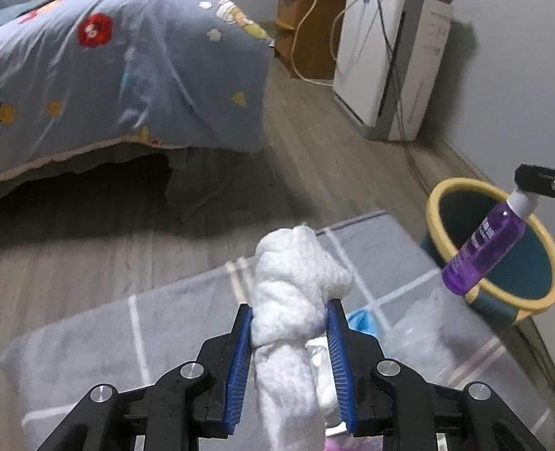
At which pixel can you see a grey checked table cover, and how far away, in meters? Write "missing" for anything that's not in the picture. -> [93, 356], 0.251 meters
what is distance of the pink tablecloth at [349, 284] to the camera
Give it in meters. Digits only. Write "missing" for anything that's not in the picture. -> missing
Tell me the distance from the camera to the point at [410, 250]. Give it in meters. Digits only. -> 0.369
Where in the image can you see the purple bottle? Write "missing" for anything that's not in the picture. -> [483, 251]
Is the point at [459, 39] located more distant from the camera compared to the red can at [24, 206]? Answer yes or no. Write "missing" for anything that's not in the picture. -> missing
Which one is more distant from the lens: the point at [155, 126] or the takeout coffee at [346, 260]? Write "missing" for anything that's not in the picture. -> missing
